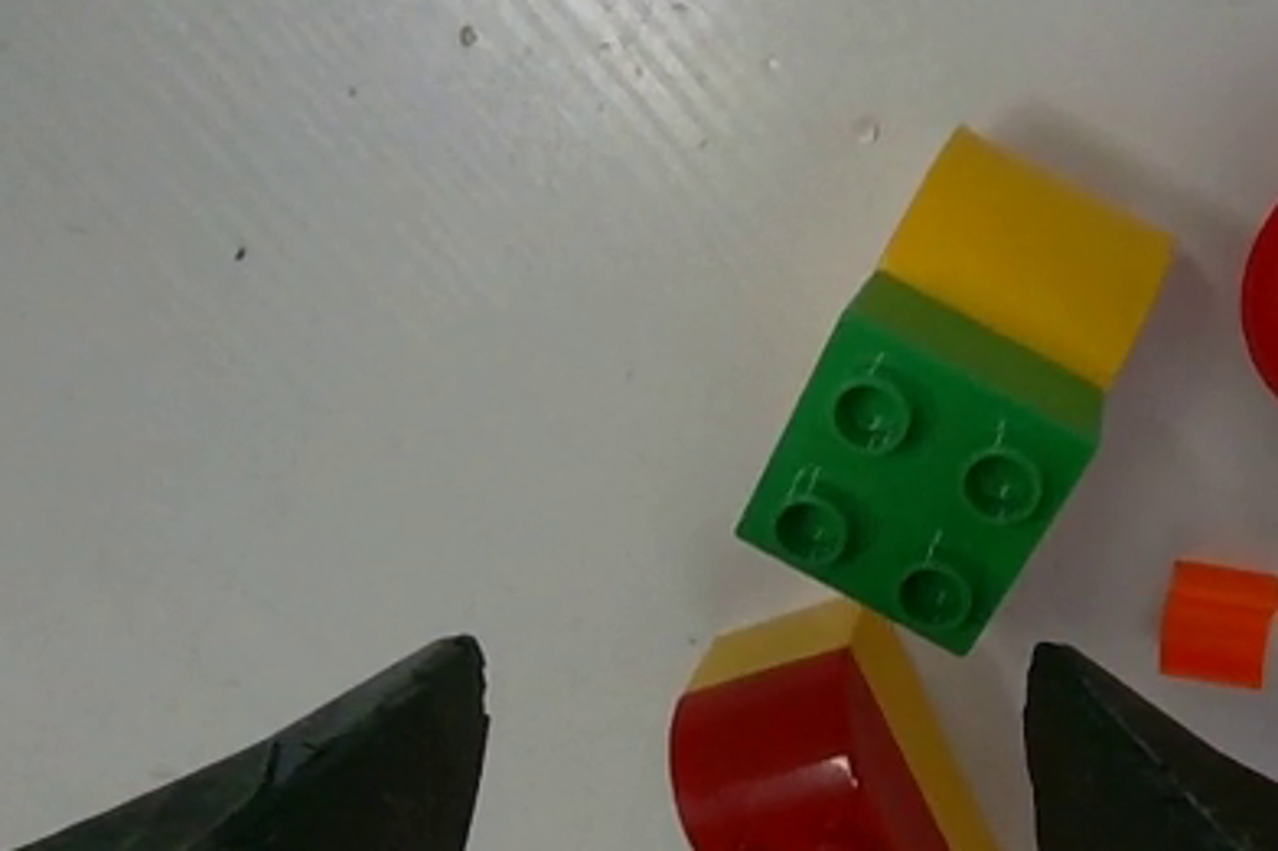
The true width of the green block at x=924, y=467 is 0.031 m.
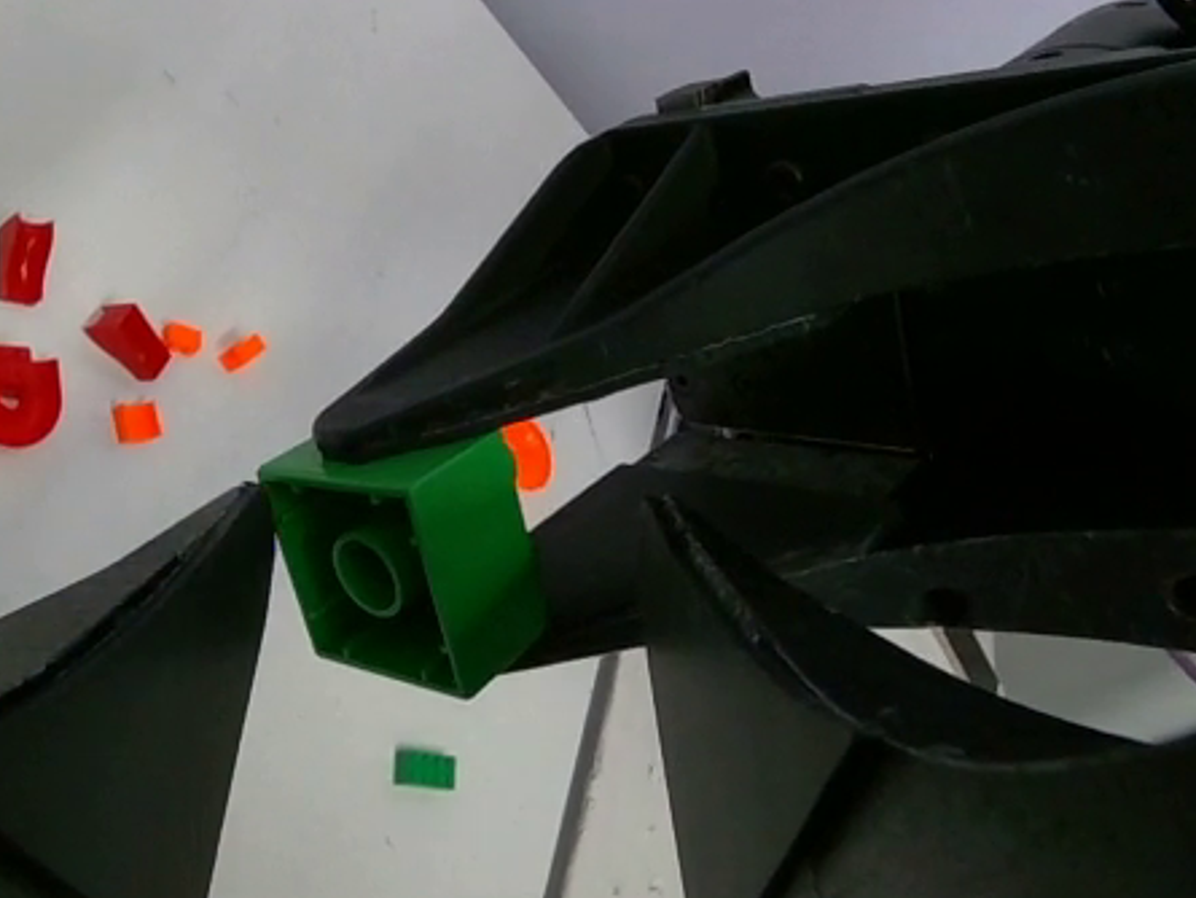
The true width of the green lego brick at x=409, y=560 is 0.035 m.
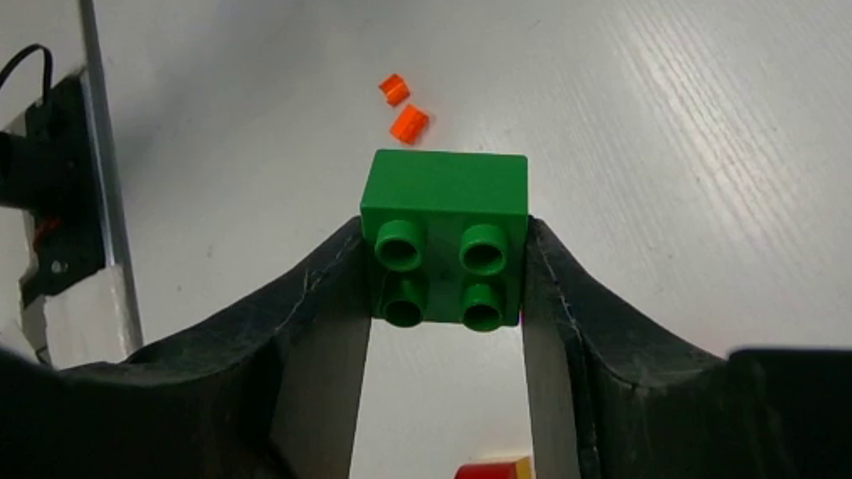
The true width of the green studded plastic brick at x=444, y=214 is 0.030 m.
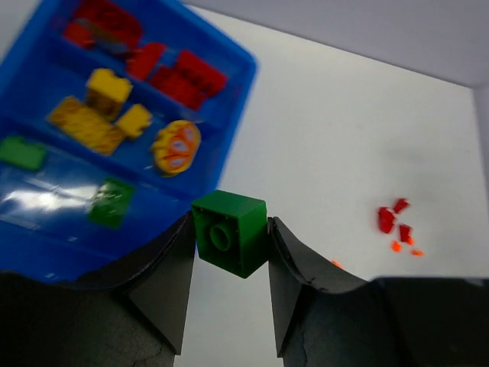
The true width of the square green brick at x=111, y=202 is 0.033 m.
